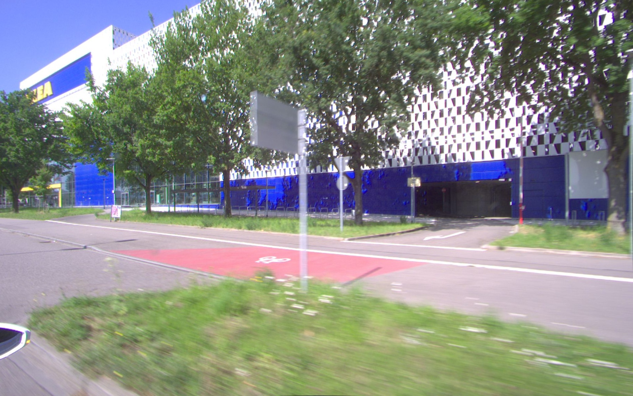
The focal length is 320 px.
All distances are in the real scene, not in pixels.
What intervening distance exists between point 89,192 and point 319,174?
5570 centimetres

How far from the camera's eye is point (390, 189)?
30.9m

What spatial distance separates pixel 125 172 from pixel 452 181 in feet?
106

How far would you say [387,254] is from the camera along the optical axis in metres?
9.06

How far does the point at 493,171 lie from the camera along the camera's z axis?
26164 millimetres

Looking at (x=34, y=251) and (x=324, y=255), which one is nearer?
(x=324, y=255)

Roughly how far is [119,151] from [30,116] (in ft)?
64.4

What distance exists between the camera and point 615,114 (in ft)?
43.1

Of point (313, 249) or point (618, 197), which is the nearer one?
point (313, 249)

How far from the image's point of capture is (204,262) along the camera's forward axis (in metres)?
8.67

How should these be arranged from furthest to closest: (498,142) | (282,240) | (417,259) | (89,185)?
(89,185), (498,142), (282,240), (417,259)

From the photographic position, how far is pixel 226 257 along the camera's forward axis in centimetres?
929

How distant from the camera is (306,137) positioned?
517 cm

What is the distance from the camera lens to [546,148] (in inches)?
1073

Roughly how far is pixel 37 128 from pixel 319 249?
174ft

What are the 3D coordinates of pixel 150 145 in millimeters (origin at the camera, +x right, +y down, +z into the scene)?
(-12061, -4084, 23524)

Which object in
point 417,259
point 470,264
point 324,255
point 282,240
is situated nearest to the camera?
point 470,264

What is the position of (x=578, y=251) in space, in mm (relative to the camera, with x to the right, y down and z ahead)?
(6667, 1162, 8241)

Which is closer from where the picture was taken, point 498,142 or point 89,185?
point 498,142

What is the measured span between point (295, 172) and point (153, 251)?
27229 millimetres

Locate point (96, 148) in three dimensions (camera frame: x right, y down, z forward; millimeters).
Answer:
(-18570, -4524, 27315)

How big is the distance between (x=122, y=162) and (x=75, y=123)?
6.55 meters

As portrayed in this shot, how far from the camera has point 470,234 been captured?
571 inches
